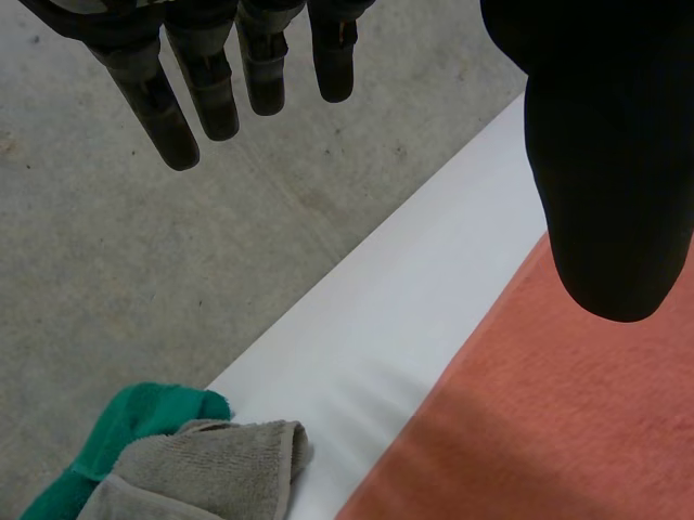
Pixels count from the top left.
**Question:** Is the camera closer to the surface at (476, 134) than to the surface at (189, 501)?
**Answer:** no

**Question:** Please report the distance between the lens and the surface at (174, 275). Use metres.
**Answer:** Roughly 0.611 meters.

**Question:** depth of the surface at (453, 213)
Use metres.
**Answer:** It's about 0.554 meters away.

